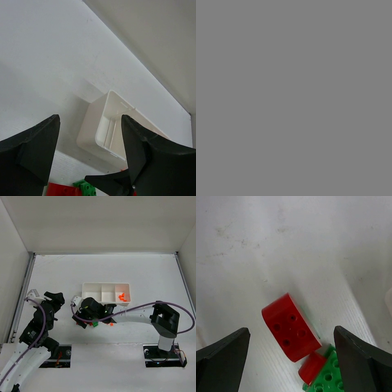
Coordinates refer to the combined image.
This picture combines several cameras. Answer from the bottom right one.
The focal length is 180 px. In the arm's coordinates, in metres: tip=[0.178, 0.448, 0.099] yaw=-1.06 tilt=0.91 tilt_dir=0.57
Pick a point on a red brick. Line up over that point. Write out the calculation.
Red brick: pixel (290, 327)
Spot straight below the gripper: (293, 329)
Error right in the picture ≈ -0.003 m
Error up in the picture ≈ 0.002 m
Picture right, in the arm's axes = (cos(yaw), sin(yaw)) = (cos(-1.06), sin(-1.06)) = (0.489, -0.872)
Picture up, in the arm's axes = (-sin(yaw), cos(yaw)) = (0.872, 0.489)
Move = error right · picture right + error up · picture up = -0.003 · (0.489, -0.872) + 0.002 · (0.872, 0.489) = (0.000, 0.004) m
New position = tip + move = (0.178, 0.448) + (0.000, 0.004) = (0.178, 0.452) m
Length of the move = √(0.000² + 0.004²) = 0.004 m
Lined up to begin with (within 0.02 m)? 0.004 < 0.02, so yes
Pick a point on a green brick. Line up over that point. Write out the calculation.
Green brick: pixel (326, 391)
Spot straight below the gripper: (293, 329)
Error right in the picture ≈ 0.031 m
Error up in the picture ≈ -0.064 m
Picture right, in the arm's axes = (cos(yaw), sin(yaw)) = (cos(-1.06), sin(-1.06)) = (0.489, -0.872)
Picture up, in the arm's axes = (-sin(yaw), cos(yaw)) = (0.872, 0.489)
Move = error right · picture right + error up · picture up = 0.031 · (0.489, -0.872) + (-0.064) · (0.872, 0.489) = (-0.041, -0.058) m
New position = tip + move = (0.178, 0.448) + (-0.041, -0.058) = (0.137, 0.390) m
Length of the move = √((-0.041)² + (-0.058)²) = 0.071 m
Lined up to begin with (within 0.02 m)? 0.071 ≥ 0.02, so no
